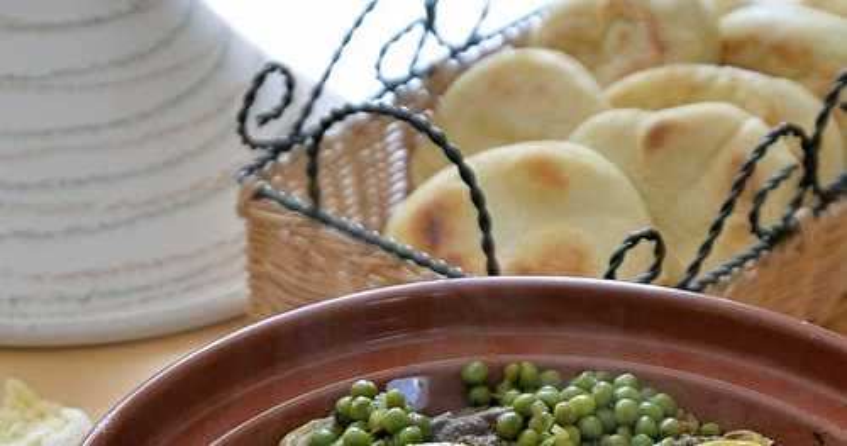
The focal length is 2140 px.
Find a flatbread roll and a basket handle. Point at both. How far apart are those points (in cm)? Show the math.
Flatbread roll: pixel (531, 212), depth ≈ 99.7 cm
Basket handle: pixel (431, 136), depth ≈ 91.1 cm
Difference across the image ≈ 5.7 cm
Depth difference = 99.7 - 91.1 = 8.6 cm
Straight-line distance = sqrt(difference across the image^2 + depth difference^2) = sqrt(5.7^2 + 8.6^2) = 10.3 cm
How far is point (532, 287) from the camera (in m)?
0.79
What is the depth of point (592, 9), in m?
1.13
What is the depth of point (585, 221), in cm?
99.0
